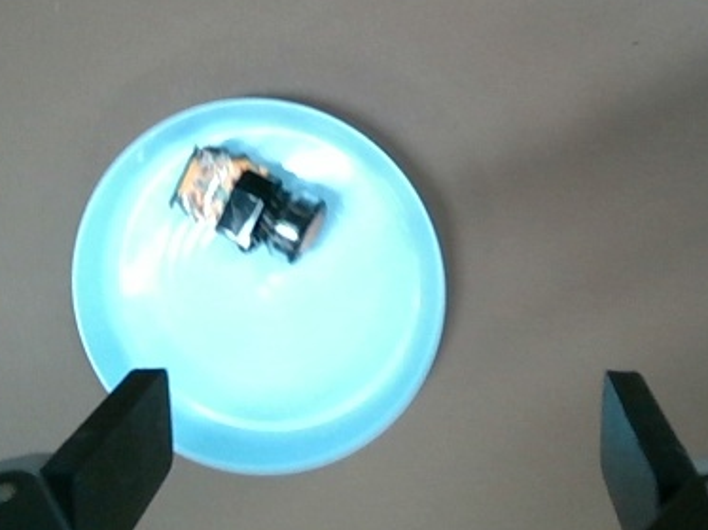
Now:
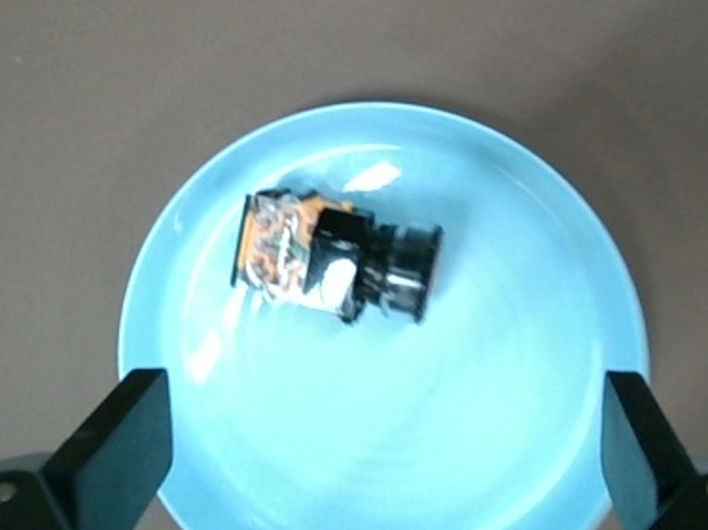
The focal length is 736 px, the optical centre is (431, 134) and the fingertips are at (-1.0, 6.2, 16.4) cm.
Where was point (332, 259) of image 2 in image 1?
[243, 205]
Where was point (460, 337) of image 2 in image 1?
[320, 280]
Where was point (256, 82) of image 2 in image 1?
[223, 67]
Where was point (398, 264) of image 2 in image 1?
[287, 218]
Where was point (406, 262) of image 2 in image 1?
[292, 218]
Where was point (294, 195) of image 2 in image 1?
[228, 155]
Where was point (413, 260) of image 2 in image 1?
[297, 218]
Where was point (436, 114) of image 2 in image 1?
[339, 124]
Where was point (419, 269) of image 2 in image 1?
[299, 225]
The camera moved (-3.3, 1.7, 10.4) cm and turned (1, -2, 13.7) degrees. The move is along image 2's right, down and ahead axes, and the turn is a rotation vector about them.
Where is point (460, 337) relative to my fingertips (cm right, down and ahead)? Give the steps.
Same point in image 1: (320, 280)
Lens distortion: small
Without the rotation = (320, 280) rotated by (-1, 2, -13.7) degrees = (385, 312)
Parallax in x = 385 - 460 = -75 px
Pixels from centre = 385 - 431 = -46 px
Depth = (focal length × move right - pixels from centre × move ahead) / parallax = (736 × (-3.3) - (-46) × 10.4) / (-75) = (-2428.8 - (-478.4)) / (-75) = -1950.4 / (-75) = 26.0 cm
Right of the camera = (x - centre x) × depth / focal length = (460 - 431) × 26.0 / 736 = 1.0 cm
Down from the camera = (y - centre y) × depth / focal length = (337 - 134) × 26.0 / 736 = 7.2 cm
Offset = (right, down, depth) - fingertips = (1.0, 7.2, 26.0) - (-1.0, 6.2, 16.4) = (2.0, 1.0, 9.6) cm
Would closing now pinch that exact spot? no
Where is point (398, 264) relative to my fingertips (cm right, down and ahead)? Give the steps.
Same point in image 1: (287, 218)
Lens distortion: small
Without the rotation = (287, 218) rotated by (-1, 2, -13.7) degrees = (338, 259)
Parallax in x = 338 - 398 = -60 px
Pixels from centre = 338 - 431 = -93 px
Depth = (focal length × move right - pixels from centre × move ahead) / parallax = (736 × (-3.3) - (-93) × 10.4) / (-60) = (-2428.8 - (-967.2)) / (-60) = -1461.6 / (-60) = 24.4 cm
Right of the camera = (x - centre x) × depth / focal length = (398 - 431) × 24.4 / 736 = -1.1 cm
Down from the camera = (y - centre y) × depth / focal length = (264 - 134) × 24.4 / 736 = 4.3 cm
Offset = (right, down, depth) - fingertips = (-1.1, 4.3, 24.4) - (-1.0, 6.2, 16.4) = (-0.1, -1.9, 8.0) cm
Would closing now pinch that exact spot? no
